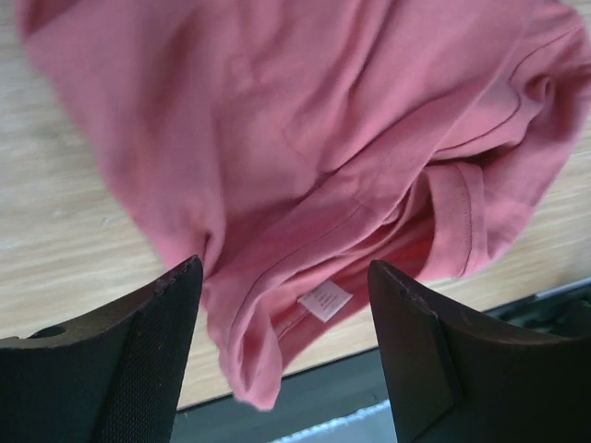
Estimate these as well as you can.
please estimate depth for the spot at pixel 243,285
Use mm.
188 mm
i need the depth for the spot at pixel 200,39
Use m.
0.144 m
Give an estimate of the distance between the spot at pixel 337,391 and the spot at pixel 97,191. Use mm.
298 mm
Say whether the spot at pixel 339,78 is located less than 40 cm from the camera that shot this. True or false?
true
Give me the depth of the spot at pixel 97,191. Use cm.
17.0 cm
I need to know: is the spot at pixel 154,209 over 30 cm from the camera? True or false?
false
